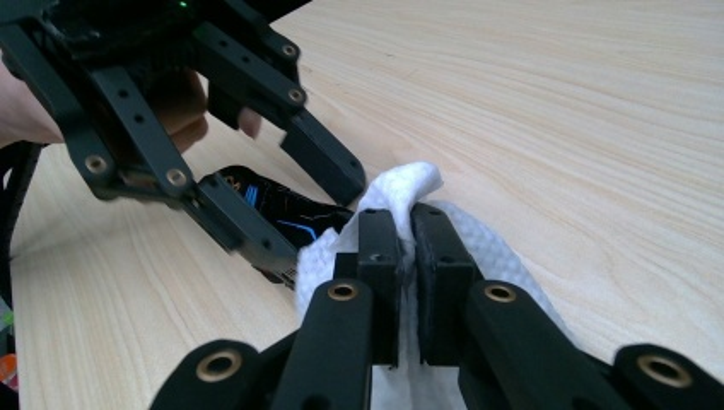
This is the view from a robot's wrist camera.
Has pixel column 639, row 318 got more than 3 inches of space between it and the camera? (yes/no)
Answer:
yes
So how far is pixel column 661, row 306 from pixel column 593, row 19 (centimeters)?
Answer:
approx. 26.2 centimeters
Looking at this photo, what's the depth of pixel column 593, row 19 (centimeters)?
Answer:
approx. 30.6 centimeters
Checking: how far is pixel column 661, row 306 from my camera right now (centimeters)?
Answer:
approx. 14.8 centimeters
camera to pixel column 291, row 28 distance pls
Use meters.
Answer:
approx. 0.456 meters
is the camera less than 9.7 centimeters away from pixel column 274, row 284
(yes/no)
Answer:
no
